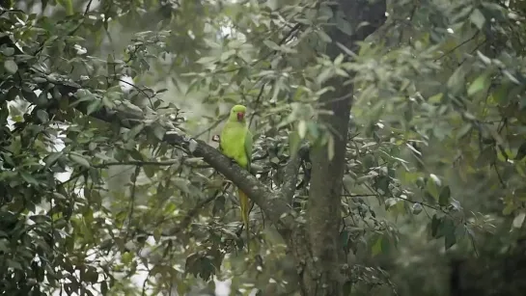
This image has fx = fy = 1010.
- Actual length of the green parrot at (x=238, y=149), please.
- 1.2 feet.
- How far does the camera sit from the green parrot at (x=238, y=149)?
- 8.9 feet.
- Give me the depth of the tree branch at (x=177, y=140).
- 8.4 feet.
